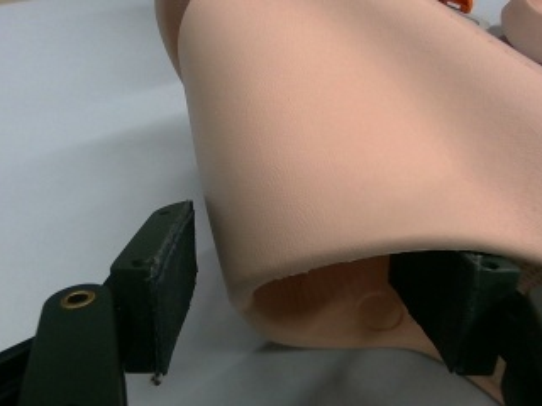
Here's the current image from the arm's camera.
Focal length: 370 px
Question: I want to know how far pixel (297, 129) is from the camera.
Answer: The distance from the camera to pixel (297, 129) is 7.9 centimeters.

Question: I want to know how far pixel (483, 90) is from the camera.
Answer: The camera sees pixel (483, 90) at a depth of 7.7 centimeters.

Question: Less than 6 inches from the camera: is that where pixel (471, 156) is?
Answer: Yes.

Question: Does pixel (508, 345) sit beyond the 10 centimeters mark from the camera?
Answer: No.

